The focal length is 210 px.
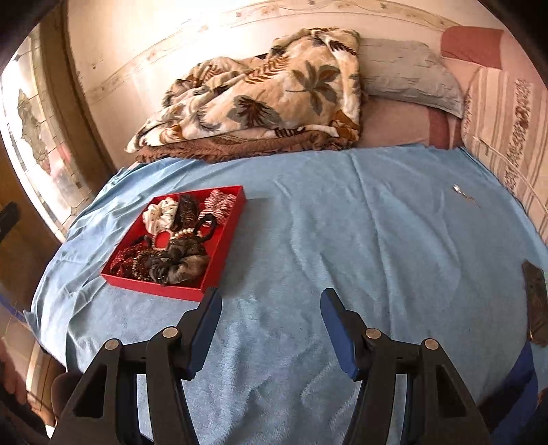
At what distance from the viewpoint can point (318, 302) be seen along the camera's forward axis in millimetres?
242

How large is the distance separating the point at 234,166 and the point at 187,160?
0.606ft

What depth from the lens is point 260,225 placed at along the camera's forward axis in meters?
0.362

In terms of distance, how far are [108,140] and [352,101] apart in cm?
137.9

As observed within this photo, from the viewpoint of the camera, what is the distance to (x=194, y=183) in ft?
1.702

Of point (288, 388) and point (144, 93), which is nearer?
point (288, 388)

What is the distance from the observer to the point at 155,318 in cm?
25.2

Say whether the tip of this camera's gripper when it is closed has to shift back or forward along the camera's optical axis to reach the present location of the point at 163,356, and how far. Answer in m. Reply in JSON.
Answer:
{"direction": "back", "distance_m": 0.071}

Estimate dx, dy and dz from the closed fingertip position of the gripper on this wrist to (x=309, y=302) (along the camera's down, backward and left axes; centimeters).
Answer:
(4.3, -11.4, -4.5)

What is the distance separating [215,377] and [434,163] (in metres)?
0.639

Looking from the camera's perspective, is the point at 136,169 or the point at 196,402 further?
the point at 136,169

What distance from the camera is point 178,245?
0.282 m

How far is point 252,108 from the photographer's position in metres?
0.480

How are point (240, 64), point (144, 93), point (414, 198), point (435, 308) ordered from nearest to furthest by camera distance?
point (435, 308) → point (414, 198) → point (240, 64) → point (144, 93)

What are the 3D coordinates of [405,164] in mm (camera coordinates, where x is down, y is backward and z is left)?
(-177, -419, -330)

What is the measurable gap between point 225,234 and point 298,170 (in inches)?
10.00

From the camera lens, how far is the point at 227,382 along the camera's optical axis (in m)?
0.181

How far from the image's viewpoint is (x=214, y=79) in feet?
1.867

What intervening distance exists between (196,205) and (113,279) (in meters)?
0.215

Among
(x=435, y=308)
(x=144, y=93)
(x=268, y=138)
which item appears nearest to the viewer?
(x=435, y=308)

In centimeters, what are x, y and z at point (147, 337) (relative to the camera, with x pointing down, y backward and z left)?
(14.0, -23.0, 17.1)

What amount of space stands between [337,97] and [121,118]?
3.833 feet

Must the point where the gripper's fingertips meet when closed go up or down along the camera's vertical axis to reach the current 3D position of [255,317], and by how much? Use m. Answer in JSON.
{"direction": "down", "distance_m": 0.060}

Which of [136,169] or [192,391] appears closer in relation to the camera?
[192,391]

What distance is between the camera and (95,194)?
0.916 meters

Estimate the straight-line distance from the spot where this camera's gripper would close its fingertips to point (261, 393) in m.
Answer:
0.129

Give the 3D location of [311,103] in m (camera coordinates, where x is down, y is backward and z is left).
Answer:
(-0.348, -0.463, -0.107)
